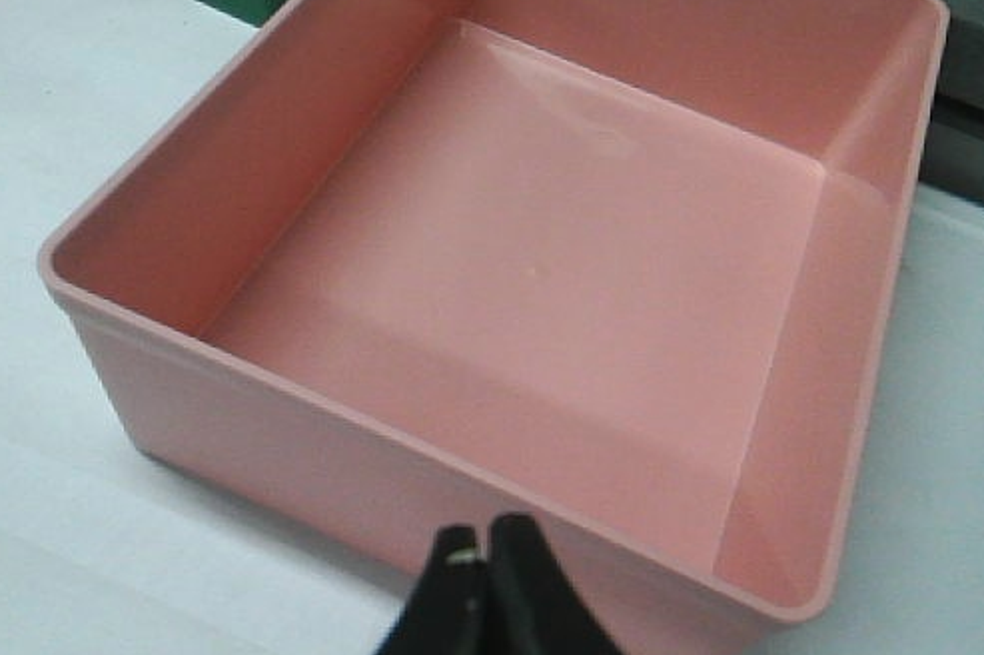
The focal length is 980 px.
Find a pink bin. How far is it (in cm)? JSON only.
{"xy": [523, 226], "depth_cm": 45.4}
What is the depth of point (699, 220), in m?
0.476
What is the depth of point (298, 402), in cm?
27.1
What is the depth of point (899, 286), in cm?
47.5
